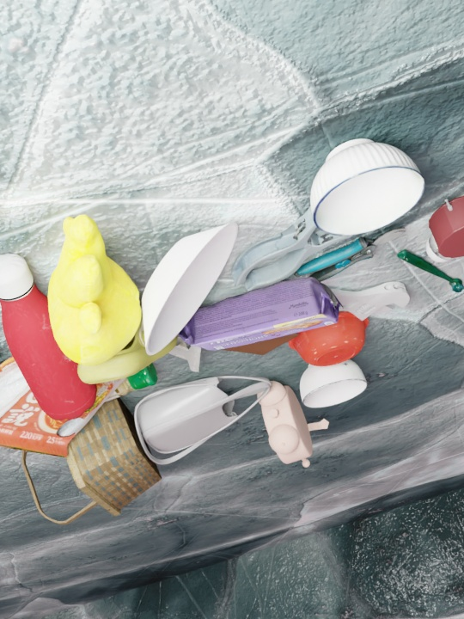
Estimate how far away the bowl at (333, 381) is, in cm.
133.3
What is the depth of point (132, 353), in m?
0.91
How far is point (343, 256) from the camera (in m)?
1.00
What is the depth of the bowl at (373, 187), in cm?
81.3
